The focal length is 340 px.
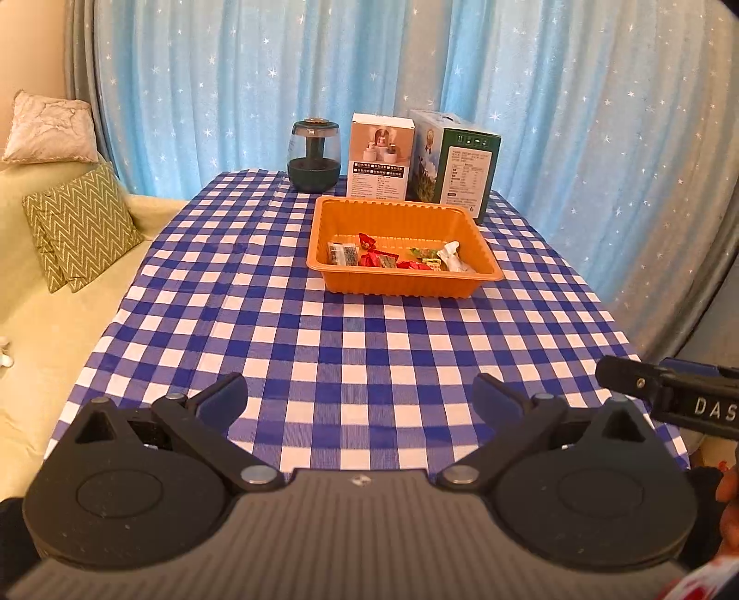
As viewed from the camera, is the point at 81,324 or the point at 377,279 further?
the point at 81,324

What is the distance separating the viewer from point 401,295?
1.588 feet

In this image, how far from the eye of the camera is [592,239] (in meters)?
0.954

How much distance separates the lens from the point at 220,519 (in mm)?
45

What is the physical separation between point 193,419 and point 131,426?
2.1 cm

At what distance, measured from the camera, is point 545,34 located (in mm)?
661

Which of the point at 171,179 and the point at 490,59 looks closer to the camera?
the point at 490,59

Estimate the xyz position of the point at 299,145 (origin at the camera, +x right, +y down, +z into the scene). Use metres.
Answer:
(-0.144, -0.345, 0.745)

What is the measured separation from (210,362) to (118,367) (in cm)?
11.4

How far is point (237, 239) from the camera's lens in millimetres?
565

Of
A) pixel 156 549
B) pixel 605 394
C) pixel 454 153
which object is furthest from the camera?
pixel 454 153

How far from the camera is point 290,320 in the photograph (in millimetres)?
419

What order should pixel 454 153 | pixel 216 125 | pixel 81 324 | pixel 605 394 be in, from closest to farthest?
pixel 605 394, pixel 454 153, pixel 81 324, pixel 216 125

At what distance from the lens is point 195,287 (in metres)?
0.447

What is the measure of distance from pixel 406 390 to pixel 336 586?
0.323 m

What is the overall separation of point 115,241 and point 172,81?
0.626m

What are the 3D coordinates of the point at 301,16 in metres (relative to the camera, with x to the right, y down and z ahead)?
(-0.178, -0.823, 0.772)

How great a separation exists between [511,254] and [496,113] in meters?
0.479

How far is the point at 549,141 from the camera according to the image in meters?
0.856

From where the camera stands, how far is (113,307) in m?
0.772

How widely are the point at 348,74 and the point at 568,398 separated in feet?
3.183

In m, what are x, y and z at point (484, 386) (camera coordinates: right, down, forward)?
(0.044, 0.033, 0.116)
